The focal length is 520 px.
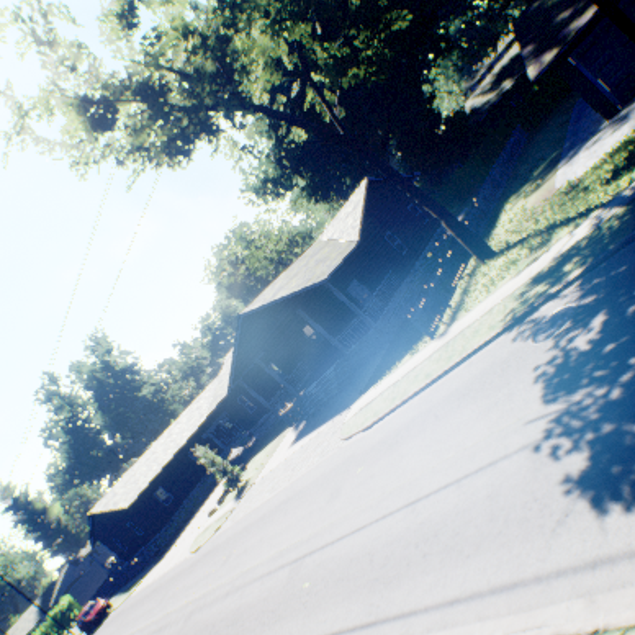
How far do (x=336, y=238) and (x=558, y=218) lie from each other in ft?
54.5

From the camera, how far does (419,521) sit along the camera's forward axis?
31.8ft

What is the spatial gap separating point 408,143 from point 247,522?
40.9 meters

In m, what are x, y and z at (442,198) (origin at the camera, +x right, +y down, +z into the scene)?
(10.89, -10.15, 46.66)

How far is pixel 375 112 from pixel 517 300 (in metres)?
37.5

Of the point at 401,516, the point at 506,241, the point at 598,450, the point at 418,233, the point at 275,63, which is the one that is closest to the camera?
the point at 598,450

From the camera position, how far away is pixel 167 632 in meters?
19.4

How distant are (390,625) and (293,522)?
29.1 feet

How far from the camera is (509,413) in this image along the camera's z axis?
1003 cm

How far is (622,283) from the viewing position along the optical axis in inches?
404

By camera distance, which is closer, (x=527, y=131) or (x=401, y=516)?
(x=401, y=516)

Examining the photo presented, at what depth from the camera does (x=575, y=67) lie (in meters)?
21.8

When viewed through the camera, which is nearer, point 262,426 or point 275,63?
point 275,63

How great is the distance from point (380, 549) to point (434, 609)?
285cm

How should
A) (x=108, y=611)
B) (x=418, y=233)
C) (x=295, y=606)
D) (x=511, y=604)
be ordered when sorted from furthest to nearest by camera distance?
(x=108, y=611), (x=418, y=233), (x=295, y=606), (x=511, y=604)

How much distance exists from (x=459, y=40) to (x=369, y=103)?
4488 cm

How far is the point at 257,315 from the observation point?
94.3 feet

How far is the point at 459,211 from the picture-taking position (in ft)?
144

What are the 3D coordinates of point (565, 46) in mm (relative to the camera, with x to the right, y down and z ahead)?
(9313, -10088, 20608)

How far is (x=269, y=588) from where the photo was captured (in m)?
13.7

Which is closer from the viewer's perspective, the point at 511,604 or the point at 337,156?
the point at 511,604

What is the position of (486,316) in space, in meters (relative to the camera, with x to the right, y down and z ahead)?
(4.99, 0.03, 15.56)

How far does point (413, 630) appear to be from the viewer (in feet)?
24.3
